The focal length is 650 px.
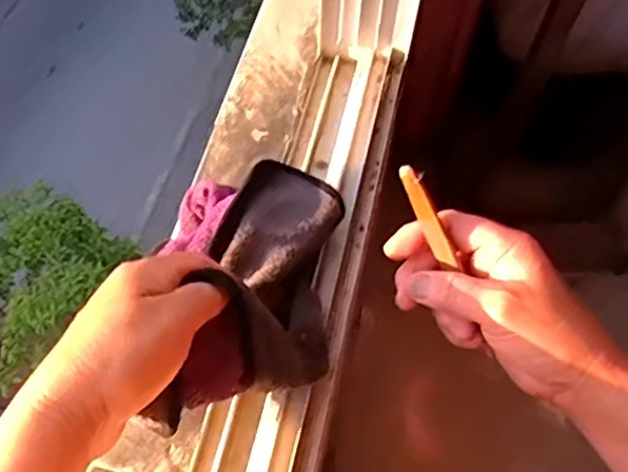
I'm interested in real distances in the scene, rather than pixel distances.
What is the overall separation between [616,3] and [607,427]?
3.592 ft

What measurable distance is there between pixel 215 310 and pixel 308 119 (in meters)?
0.251

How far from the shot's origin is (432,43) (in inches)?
58.38

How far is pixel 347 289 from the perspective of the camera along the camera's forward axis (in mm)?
458

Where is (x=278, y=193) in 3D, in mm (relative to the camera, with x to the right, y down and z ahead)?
(-25, -30, 457)

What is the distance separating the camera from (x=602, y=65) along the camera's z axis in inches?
52.60

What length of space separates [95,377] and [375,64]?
0.382m

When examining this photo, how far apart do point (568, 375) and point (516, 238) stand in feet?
0.269

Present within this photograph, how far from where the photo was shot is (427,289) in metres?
0.387

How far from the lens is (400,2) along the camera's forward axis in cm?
52.6

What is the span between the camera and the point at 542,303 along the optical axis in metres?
0.361

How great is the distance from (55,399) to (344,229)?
0.248 meters

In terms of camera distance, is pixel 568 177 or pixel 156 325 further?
pixel 568 177

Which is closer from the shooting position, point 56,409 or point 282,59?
point 56,409

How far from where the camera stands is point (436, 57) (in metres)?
1.511

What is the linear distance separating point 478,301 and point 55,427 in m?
0.225

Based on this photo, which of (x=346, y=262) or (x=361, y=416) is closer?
(x=346, y=262)

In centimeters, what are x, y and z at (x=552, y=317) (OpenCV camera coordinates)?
(13.2, 4.5, 35.9)

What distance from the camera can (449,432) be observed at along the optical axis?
1.304m

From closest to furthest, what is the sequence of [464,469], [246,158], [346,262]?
[346,262] < [246,158] < [464,469]

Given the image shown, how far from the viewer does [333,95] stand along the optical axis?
57.2cm

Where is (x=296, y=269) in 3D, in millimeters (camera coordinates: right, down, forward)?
(-11, 22, 426)

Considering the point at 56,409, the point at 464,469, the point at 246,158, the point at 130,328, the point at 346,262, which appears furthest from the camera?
the point at 464,469
